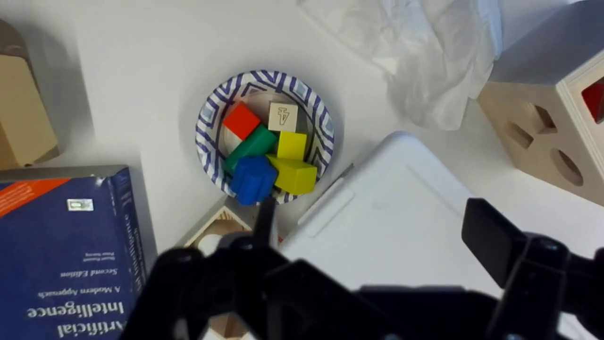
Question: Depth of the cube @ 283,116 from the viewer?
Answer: ~396 millimeters

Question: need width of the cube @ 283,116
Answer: ~33 millimeters

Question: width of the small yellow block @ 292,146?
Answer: ~32 millimeters

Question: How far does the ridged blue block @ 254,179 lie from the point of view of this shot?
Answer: ~384 millimeters

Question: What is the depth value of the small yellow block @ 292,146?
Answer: ~405 millimeters

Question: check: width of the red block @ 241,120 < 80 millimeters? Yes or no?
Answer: yes

